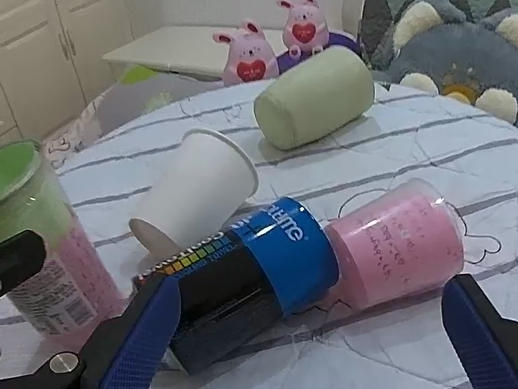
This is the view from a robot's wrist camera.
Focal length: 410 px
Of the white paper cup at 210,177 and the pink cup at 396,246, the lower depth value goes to the pink cup.
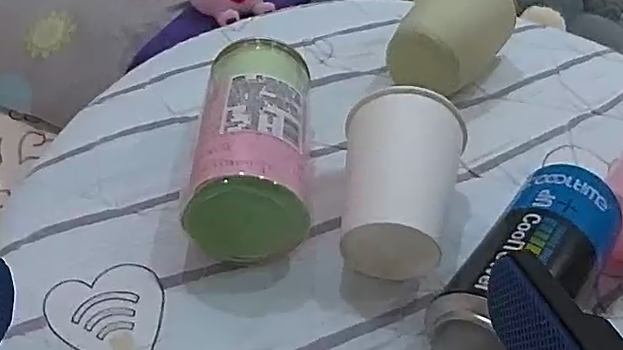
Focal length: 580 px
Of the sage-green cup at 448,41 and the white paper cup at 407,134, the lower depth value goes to the white paper cup.
